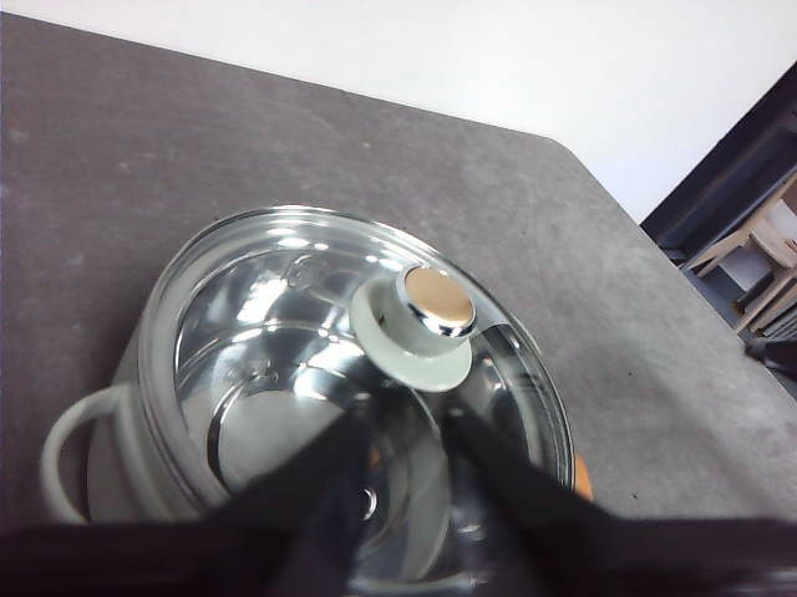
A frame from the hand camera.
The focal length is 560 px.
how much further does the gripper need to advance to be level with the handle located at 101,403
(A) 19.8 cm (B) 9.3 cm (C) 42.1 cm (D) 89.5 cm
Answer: (B)
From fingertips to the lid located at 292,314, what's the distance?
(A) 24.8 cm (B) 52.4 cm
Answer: (A)
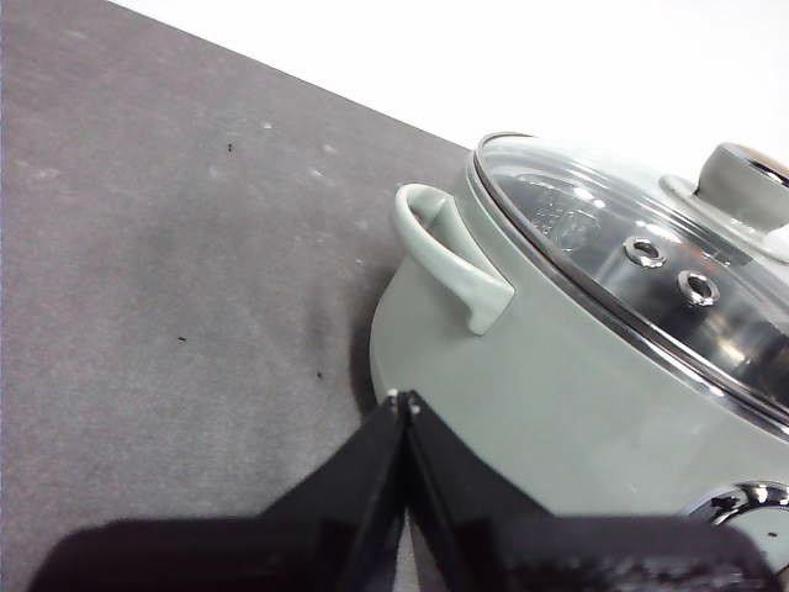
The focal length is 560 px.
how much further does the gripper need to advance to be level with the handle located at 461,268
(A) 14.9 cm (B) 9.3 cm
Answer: (B)
